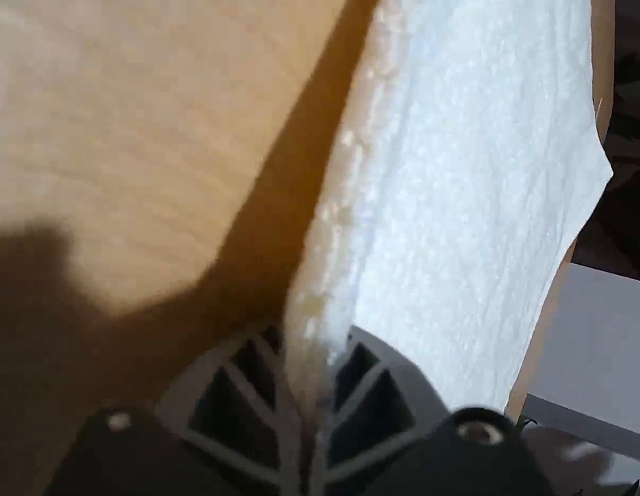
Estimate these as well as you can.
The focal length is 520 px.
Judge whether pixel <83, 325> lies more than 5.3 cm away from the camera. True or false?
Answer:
true
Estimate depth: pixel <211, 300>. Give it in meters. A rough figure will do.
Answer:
roughly 0.10 m
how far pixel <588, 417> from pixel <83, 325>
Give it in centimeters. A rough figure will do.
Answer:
roughly 79 cm
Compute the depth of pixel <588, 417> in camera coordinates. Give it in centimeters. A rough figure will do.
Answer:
roughly 71 cm
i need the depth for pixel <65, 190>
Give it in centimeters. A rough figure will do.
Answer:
roughly 7 cm
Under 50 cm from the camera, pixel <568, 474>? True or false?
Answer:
false
